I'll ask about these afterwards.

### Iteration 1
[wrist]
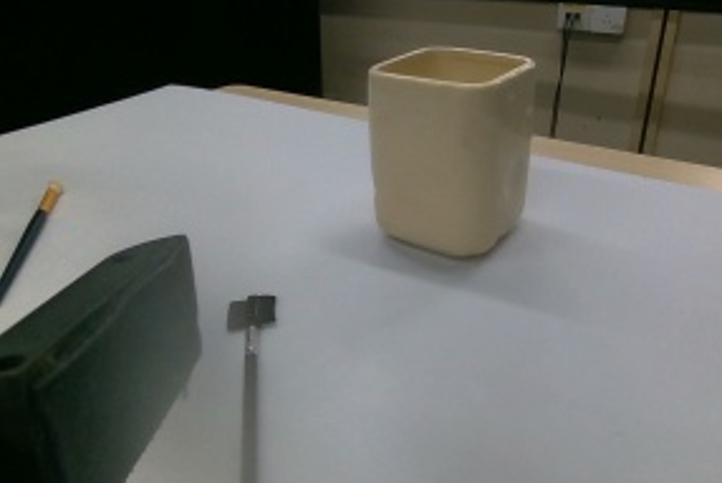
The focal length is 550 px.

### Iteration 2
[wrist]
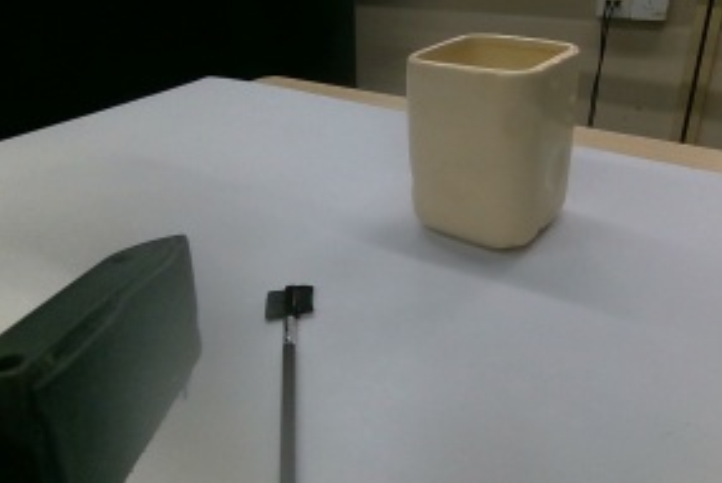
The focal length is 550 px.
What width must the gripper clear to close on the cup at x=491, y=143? Around 3.8 inches
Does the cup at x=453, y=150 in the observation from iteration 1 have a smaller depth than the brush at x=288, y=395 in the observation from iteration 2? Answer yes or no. No
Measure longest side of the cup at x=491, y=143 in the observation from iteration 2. Around 5.5 inches
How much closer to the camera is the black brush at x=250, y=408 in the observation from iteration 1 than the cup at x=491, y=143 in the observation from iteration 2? 2.2 inches
